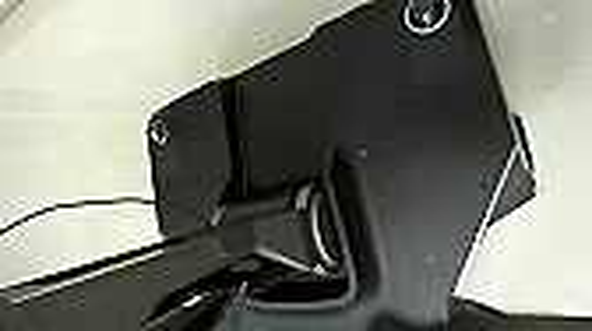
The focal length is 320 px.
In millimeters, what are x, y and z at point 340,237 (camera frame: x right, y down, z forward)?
(59, 96, 422)

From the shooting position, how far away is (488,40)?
1.243ft

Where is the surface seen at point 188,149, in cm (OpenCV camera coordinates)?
(-21.1, -3.1, 63.1)

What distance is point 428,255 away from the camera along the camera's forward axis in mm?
401

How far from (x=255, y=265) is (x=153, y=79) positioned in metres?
0.86

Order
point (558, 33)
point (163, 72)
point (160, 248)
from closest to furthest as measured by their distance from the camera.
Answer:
point (160, 248) → point (558, 33) → point (163, 72)

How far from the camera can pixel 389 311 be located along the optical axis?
1.377ft

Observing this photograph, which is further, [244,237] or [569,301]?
[569,301]

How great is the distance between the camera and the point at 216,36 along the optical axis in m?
0.90

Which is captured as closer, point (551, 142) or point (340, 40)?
point (340, 40)

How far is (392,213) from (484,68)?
207 mm

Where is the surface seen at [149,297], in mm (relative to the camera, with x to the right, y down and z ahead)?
(-97, 89, 213)

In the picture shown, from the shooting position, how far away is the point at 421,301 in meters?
0.40

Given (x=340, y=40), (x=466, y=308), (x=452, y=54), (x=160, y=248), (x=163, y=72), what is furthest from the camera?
(x=163, y=72)

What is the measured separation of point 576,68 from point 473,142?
0.35 metres

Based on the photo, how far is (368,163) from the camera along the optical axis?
0.44 m

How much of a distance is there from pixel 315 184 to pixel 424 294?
0.638 feet

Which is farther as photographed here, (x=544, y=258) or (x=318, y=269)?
(x=544, y=258)

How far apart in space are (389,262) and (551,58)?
0.48 metres

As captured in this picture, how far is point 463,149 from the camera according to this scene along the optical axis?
0.39m

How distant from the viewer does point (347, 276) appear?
46.8cm

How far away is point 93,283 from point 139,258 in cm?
3.6

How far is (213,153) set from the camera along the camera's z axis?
59.5 centimetres
